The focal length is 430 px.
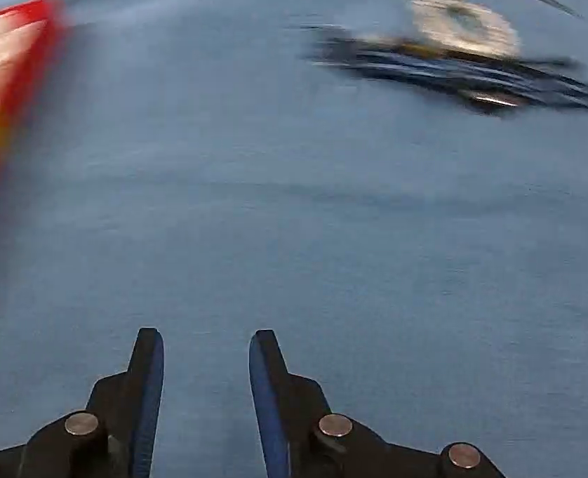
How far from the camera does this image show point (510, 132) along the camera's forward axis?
21.2 centimetres

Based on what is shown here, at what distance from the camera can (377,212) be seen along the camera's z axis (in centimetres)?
19.3

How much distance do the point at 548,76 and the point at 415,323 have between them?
0.586 feet

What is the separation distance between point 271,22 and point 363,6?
64 millimetres

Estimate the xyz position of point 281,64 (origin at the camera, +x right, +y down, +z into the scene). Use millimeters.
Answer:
(-4, -102, 239)

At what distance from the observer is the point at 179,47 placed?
251mm

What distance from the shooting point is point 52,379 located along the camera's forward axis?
0.516 feet

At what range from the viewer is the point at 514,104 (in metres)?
0.221

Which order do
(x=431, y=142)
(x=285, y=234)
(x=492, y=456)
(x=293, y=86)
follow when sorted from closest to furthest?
(x=492, y=456), (x=285, y=234), (x=431, y=142), (x=293, y=86)

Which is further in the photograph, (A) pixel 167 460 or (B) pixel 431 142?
(B) pixel 431 142

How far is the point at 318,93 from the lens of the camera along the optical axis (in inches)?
8.96

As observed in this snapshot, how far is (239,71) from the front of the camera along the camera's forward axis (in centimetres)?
23.9

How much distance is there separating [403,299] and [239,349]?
69 mm

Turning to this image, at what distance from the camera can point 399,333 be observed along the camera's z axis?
16.6cm

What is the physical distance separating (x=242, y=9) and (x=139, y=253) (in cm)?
18.5

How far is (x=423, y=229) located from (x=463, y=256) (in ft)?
0.072

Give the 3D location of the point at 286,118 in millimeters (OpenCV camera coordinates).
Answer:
(-3, -63, 221)

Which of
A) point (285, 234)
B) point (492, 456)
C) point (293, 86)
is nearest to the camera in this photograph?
point (492, 456)

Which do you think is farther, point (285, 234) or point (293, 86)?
point (293, 86)

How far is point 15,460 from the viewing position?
61mm

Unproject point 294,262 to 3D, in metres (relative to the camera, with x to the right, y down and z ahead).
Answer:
(0.000, 0.010, 0.183)

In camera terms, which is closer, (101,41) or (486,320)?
(486,320)

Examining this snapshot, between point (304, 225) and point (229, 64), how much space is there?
0.118 meters
